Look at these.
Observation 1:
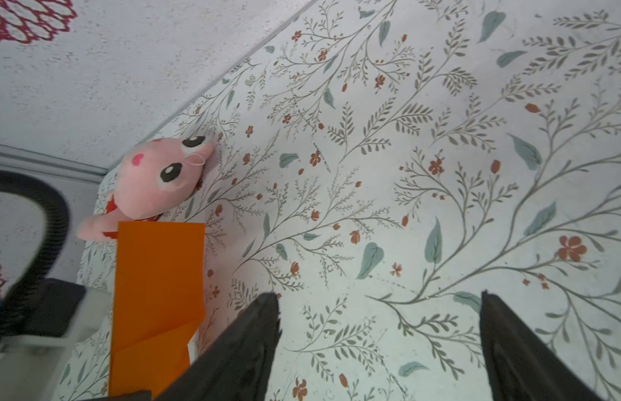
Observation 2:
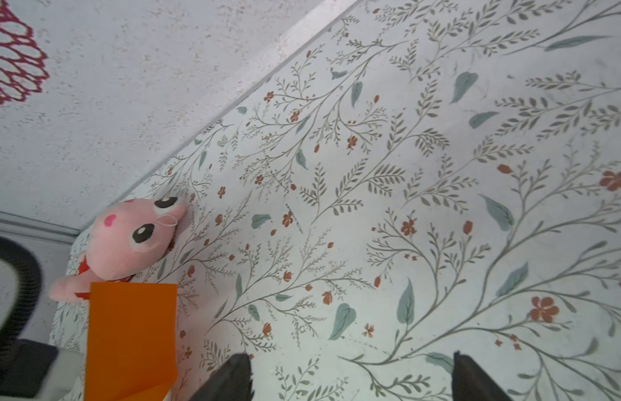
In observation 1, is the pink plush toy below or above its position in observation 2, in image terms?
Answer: Above
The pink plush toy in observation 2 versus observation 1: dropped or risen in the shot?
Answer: Dropped
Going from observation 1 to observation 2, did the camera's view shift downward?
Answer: No
